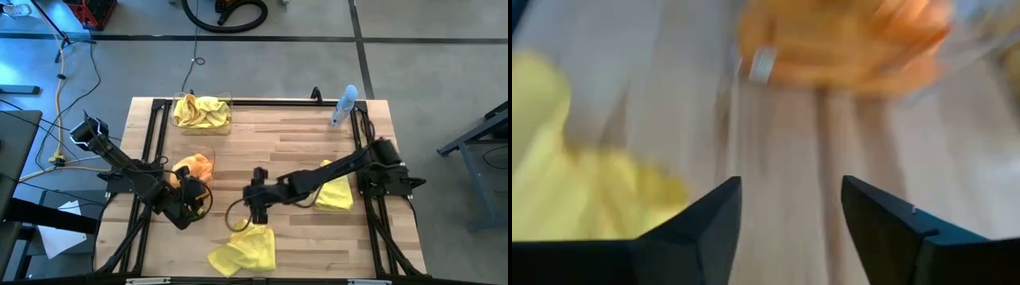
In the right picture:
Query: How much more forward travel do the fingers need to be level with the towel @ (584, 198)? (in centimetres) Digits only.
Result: 7.2
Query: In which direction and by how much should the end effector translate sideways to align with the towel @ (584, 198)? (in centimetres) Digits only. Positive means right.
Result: -15.4
